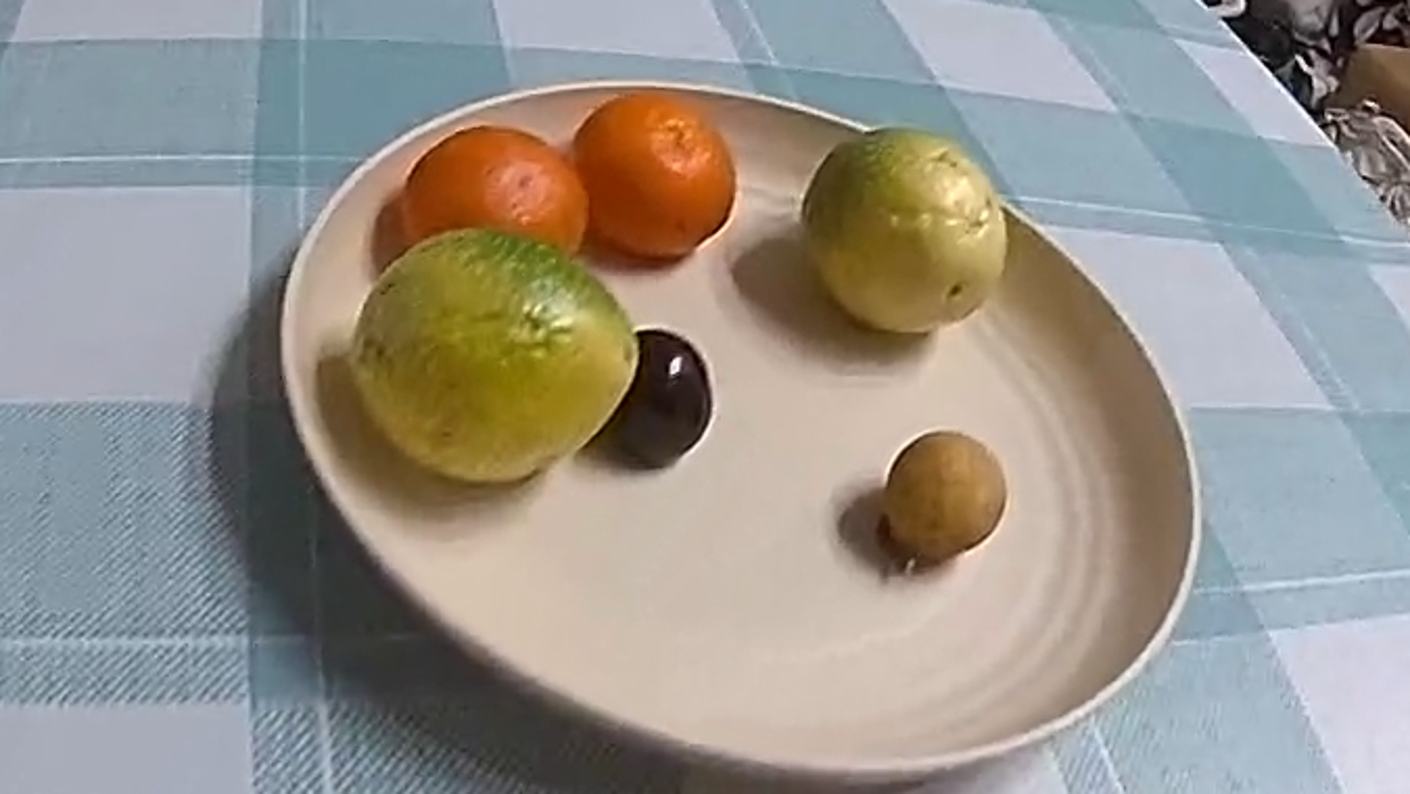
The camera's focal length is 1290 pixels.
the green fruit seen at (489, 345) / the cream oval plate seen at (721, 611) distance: 3 in
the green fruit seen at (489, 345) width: 2 in
